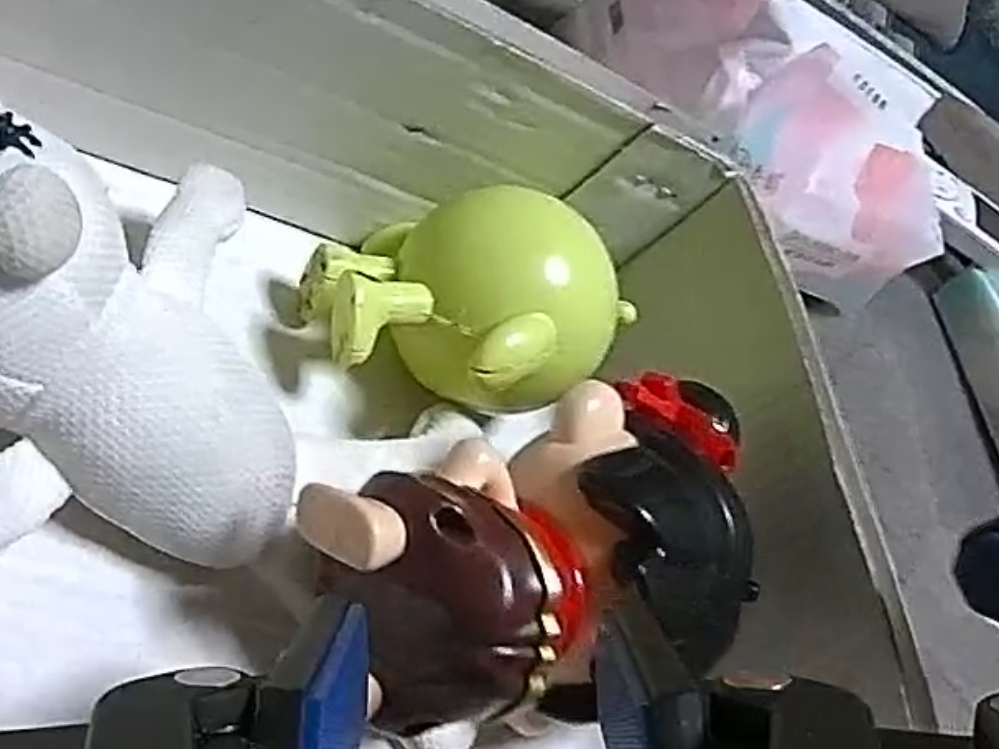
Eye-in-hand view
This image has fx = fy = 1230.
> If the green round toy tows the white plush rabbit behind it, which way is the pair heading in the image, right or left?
Right
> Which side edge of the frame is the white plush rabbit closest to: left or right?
Left
